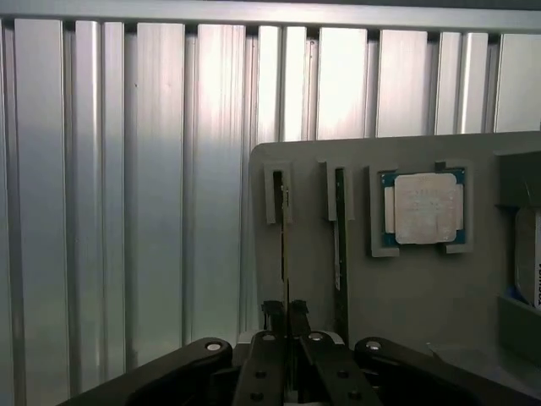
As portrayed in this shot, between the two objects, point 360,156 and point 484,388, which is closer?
point 484,388

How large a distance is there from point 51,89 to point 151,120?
0.070 m

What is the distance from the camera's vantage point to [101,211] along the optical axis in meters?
0.224

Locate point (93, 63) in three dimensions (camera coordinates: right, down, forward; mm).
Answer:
(-117, -96, 219)

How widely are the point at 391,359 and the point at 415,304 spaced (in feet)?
0.470

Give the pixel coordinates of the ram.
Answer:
(282,237)

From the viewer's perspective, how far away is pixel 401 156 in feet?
0.698

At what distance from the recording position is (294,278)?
0.714 ft

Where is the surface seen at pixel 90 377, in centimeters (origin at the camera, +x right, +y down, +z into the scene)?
(-12.6, 12.0, 23.1)

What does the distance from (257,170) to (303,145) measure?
34 mm

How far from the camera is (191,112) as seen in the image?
0.726 feet

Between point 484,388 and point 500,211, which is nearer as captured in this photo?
point 484,388

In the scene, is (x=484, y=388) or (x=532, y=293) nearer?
(x=484, y=388)

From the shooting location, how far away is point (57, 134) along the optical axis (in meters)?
0.221

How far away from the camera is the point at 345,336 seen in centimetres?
20.1

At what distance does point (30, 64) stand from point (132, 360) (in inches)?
8.33

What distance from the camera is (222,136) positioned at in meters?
0.221

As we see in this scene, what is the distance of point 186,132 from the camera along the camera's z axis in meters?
0.222
